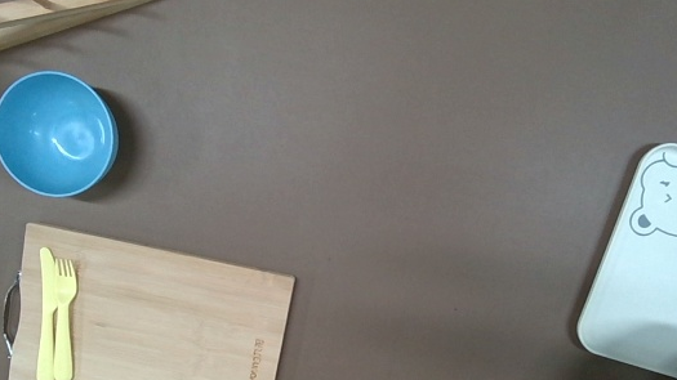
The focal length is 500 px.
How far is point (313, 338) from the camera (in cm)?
62.5
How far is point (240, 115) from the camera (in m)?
0.591
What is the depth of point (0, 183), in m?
0.605
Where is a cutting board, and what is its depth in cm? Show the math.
Location: (178, 332)
Edge pixels: (20, 315), (277, 366)
Apparent size = sqrt((277 - 20)^2 + (366 - 315)^2) = 262 px
Real size ≈ 32.5 cm
Distance from the camera = focal length * real size / apparent size = 500 * 32.5 / 262 = 62.0 cm
